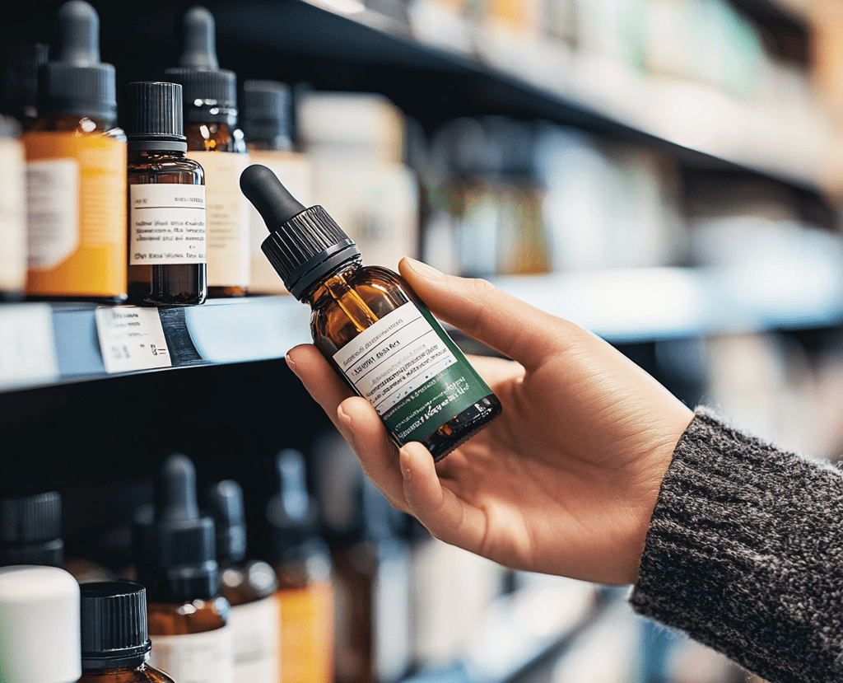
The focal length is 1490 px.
Taking depth into account, what's the distance between the blurred amber bottle @ 216,151 and the amber glass dropper bottle @ 372,326? Answer in inches.
Best guess: 3.4 in.
Taking depth into account, what's the distance between the amber glass bottle body @ 365,309 and the black dropper cap @ 181,537? Answer in inches.
Best guess: 4.3 in.
how long the amber glass dropper bottle @ 372,326 is? Answer in inches.
around 4.1 in
Would a 0.7 in slot accommodate the amber glass dropper bottle @ 372,326 widthwise?
nope
Could you tell me the width of the amber glass bottle body @ 365,309? Answer in inches.
1.3 in
